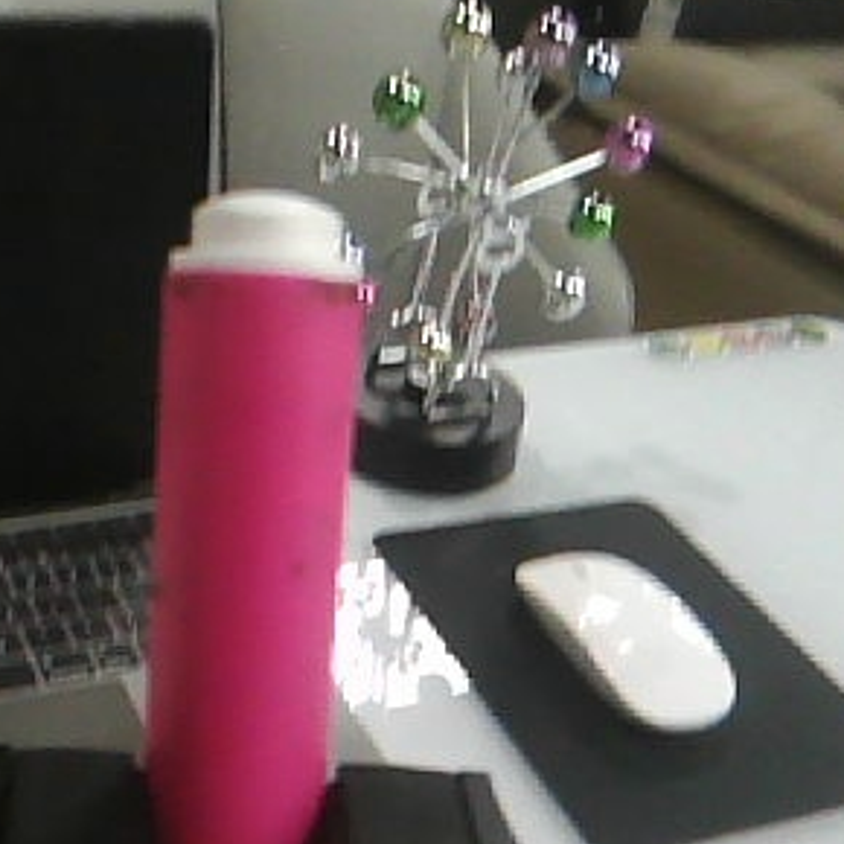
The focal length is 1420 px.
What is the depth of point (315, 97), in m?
0.935
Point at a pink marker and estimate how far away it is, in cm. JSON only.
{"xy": [263, 304], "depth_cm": 9.8}
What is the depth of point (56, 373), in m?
0.630
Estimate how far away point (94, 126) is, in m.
0.589
